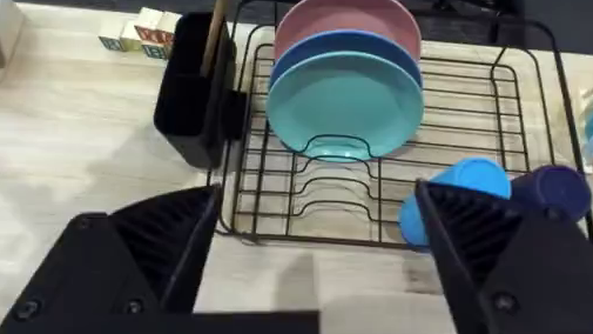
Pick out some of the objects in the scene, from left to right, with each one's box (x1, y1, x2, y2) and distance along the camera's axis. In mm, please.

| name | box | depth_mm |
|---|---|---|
| wooden letter block | [99, 21, 126, 52] | 576 |
| wooden letter block | [120, 21, 142, 52] | 583 |
| wooden letter block | [135, 7, 163, 44] | 553 |
| wooden letter block | [142, 41, 167, 60] | 586 |
| black utensil holder | [154, 13, 245, 169] | 514 |
| wooden letter block | [156, 12, 182, 48] | 551 |
| light blue plate | [267, 52, 424, 161] | 499 |
| light blue plate | [270, 29, 422, 88] | 434 |
| light blue cup | [398, 158, 511, 247] | 381 |
| dark blue cup | [511, 166, 592, 221] | 382 |

